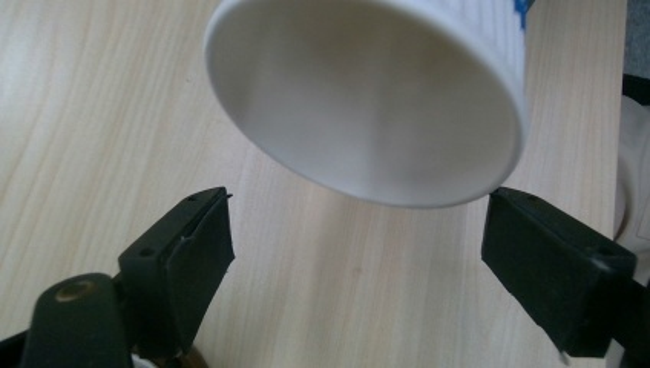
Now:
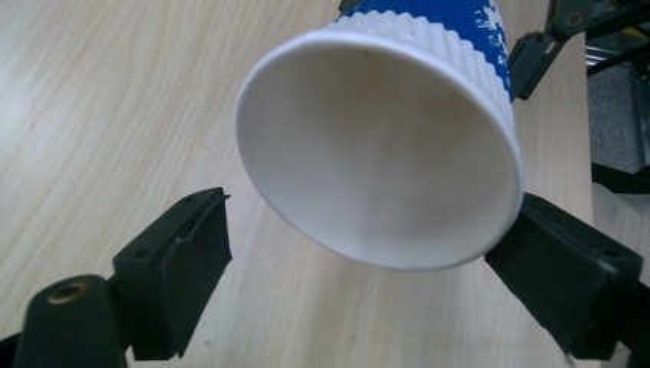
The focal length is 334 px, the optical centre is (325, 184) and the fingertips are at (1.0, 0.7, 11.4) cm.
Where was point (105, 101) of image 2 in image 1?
[69, 33]
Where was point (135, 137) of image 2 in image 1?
[109, 73]
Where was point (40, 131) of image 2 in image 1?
[4, 73]
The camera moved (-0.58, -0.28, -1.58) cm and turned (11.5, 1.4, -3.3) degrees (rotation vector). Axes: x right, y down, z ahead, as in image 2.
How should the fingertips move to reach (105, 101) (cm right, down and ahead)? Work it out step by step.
Same point in image 1: (69, 33)
Lens distortion: small
With the camera's turn undone = (69, 33) rotated by (-11.5, -1.4, 3.3) degrees = (81, 92)
Parallax in x = 81 − 105 = -24 px
Pixels from centre = 81 − 325 = -244 px
Depth = (focal length × move right − pixels from centre × move ahead) / parallax = (334 × (-0.58) − (-244) × (-1.58)) / (-24) = (-193.72 − 385.52) / (-24) = -579.24 / (-24) = 24.1 cm
Right of the camera ≈ -16.1 cm
Down from the camera ≈ -6.0 cm
Offset = (right, down, depth) − fingertips = (-16.1, -6.0, 24.1) − (1.0, 0.7, 11.4) = (-17.1, -6.7, 12.7) cm
Would the fingertips close on that exact spot? no
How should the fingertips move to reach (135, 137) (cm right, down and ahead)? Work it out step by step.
Same point in image 1: (109, 73)
Lens distortion: small
With the camera's turn undone = (109, 73) rotated by (-11.5, -1.4, 3.3) degrees = (113, 131)
Parallax in x = 113 − 135 = -22 px
Pixels from centre = 113 − 325 = -212 px
Depth = (focal length × move right − pixels from centre × move ahead) / parallax = (334 × (-0.58) − (-212) × (-1.58)) / (-22) = (-193.72 − 334.96) / (-22) = -528.68 / (-22) = 24.0 cm
Right of the camera = (x − centre x) × depth / focal length = (135 − 325) × 24.0 / 334 = -13.7 cm
Down from the camera = (y − centre y) × depth / focal length = (137 − 184) × 24.0 / 334 = -3.4 cm
Offset = (right, down, depth) − fingertips = (-13.7, -3.4, 24.0) − (1.0, 0.7, 11.4) = (-14.7, -4.1, 12.6) cm
Would the fingertips close on that exact spot? no
